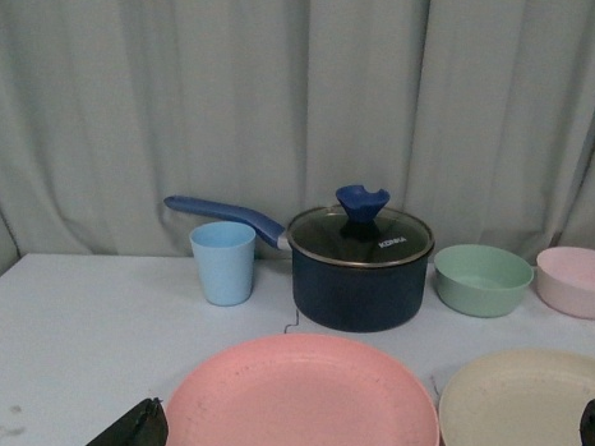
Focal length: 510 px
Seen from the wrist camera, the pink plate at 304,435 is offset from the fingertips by 1.9 centimeters to the left.
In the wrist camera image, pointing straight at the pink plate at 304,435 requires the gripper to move down.
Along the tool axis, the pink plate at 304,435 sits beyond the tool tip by 24.8 centimeters.
